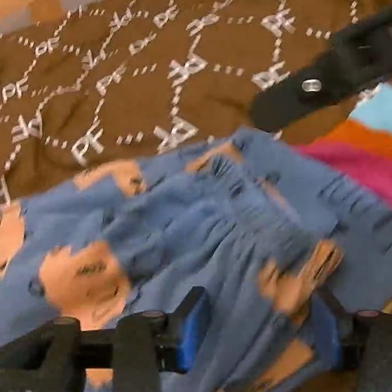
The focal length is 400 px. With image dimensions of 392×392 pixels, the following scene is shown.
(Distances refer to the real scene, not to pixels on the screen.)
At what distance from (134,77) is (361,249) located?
246mm

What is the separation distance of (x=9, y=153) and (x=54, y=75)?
0.460 ft

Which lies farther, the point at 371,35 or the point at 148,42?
the point at 148,42

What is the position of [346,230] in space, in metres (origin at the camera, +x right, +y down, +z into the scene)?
(0.073, 0.017, 0.189)

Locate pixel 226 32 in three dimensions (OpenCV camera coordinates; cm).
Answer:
(2.4, -14.8, 34.6)

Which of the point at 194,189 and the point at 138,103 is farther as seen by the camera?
the point at 138,103

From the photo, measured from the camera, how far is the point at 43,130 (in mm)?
347

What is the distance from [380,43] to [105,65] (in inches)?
13.07

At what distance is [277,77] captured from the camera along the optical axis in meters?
0.32

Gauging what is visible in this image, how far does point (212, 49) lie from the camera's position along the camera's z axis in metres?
0.34

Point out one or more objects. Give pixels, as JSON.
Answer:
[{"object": "bunched blue pants", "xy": [156, 235]}]

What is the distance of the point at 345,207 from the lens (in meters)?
0.20

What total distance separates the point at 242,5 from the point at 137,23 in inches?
5.69

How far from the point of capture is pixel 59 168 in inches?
12.73

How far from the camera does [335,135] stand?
274 mm

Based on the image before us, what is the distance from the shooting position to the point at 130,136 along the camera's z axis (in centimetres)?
31.0

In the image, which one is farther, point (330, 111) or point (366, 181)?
point (330, 111)

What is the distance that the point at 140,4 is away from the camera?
47.6 centimetres
